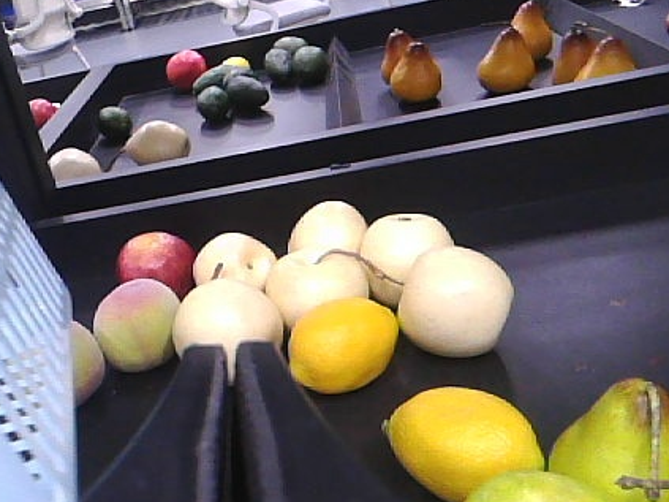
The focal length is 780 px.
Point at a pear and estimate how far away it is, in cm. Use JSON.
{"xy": [506, 70], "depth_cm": 109.9}
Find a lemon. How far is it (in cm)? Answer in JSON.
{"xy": [454, 436], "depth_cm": 43.6}
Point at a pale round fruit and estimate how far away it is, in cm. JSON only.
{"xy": [457, 293], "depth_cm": 55.5}
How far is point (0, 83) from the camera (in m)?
0.839
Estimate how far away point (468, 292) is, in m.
0.554
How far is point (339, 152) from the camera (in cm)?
89.8
